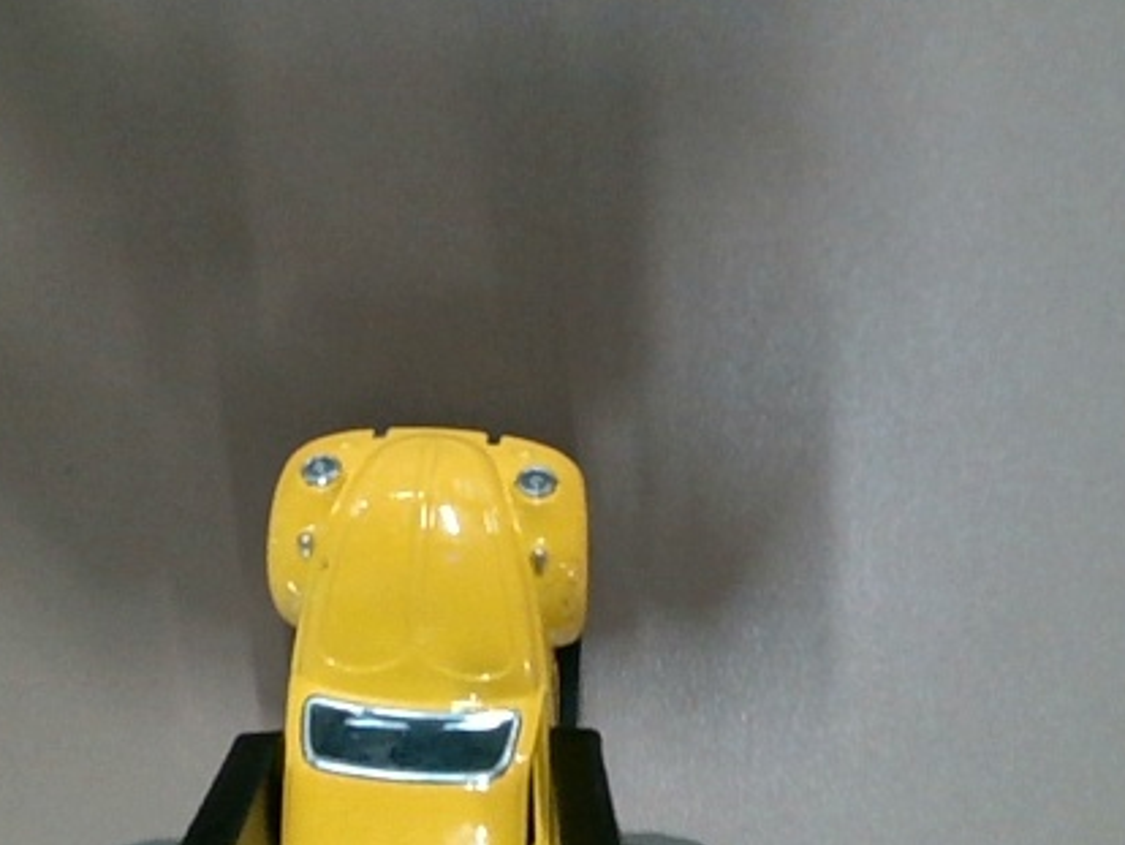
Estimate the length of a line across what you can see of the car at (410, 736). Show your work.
Physical size ≈ 3.3 cm
Endpoints: (286, 736), (544, 736)
Size in pixels = 544 − 286 = 258 px
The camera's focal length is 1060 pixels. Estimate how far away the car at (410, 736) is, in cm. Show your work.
Distance = focal length × physical size ÷ size in pixels = 1060 × 3.3 ÷ 258 = 13.6 cm
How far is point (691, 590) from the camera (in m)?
0.162
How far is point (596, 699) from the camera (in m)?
0.167
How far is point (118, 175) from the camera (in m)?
0.156
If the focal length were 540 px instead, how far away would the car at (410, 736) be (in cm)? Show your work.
Distance = focal length × physical size ÷ size in pixels = 540 × 3.3 ÷ 258 = 6.9 cm
